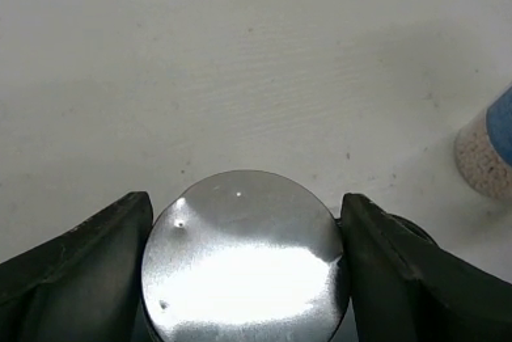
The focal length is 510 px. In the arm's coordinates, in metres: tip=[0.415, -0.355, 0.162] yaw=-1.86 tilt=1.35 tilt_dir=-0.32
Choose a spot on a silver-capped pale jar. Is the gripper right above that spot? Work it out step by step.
Silver-capped pale jar: at (242, 279)
Spot straight below the gripper: (245, 205)
Error right in the image ≈ -0.001 m
Error up in the image ≈ -0.022 m
Image right, in the arm's axes = (cos(yaw), sin(yaw)) = (cos(-1.86), sin(-1.86)) = (-0.285, -0.958)
Image up, in the arm's axes = (-sin(yaw), cos(yaw)) = (0.958, -0.285)
Move = error right × image right + error up × image up = -0.001 × (-0.285, -0.958) + (-0.022) × (0.958, -0.285) = (-0.021, 0.007) m
Goal = tip + move = (0.415, -0.355) + (-0.021, 0.007) = (0.394, -0.348) m
Distance to move = √((-0.021)² + 0.007²) = 0.022 m
Lined up (within 0.02 m)? 0.022 ≥ 0.02, so no
